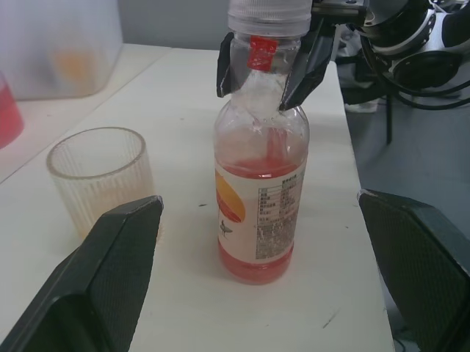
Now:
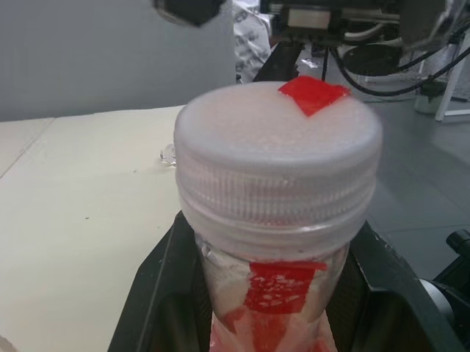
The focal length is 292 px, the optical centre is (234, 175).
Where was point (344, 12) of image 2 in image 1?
out of view
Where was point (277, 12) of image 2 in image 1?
out of view
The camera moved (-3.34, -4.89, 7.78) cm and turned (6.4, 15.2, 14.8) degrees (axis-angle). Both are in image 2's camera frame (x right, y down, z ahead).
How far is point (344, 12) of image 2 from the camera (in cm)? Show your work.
Same point in image 1: out of view, so can't triangulate
Depth ≈ 13.1 cm
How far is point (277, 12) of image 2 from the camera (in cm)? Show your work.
Same point in image 1: out of view, so can't triangulate
Depth ≈ 14.5 cm
